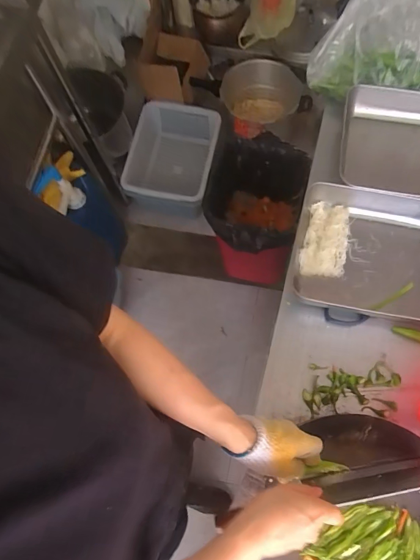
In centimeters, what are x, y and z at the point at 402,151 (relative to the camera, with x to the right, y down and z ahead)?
(41.4, -26.2, 76.6)

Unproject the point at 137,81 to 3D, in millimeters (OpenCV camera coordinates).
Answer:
(-279, -800, 1772)

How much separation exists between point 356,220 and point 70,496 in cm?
62.6

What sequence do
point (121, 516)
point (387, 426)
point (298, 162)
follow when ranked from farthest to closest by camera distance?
1. point (298, 162)
2. point (387, 426)
3. point (121, 516)

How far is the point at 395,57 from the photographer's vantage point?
714 millimetres

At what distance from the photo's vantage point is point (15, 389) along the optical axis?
0.641 ft

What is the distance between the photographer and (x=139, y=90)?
1.786m

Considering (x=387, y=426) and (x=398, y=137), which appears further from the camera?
(x=398, y=137)

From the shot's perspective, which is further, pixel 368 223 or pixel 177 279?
pixel 177 279

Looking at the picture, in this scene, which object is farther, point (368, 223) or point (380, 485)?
point (368, 223)

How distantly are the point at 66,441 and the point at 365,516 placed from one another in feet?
1.351

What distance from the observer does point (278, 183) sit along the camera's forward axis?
51.66 inches

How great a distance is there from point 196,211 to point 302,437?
4.386ft

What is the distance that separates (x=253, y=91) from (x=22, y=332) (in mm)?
1870

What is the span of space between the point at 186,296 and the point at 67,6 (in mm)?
1199

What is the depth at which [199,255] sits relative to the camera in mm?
1590

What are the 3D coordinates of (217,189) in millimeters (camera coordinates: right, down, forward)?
(44, -313, 1424)

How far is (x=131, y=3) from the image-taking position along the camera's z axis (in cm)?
172.8

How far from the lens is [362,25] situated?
2.428 feet

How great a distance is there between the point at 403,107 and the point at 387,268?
35.2 centimetres

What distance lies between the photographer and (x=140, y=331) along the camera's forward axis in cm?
38.6

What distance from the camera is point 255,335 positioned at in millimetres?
1423

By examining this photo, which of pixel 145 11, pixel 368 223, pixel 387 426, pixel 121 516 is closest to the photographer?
pixel 121 516
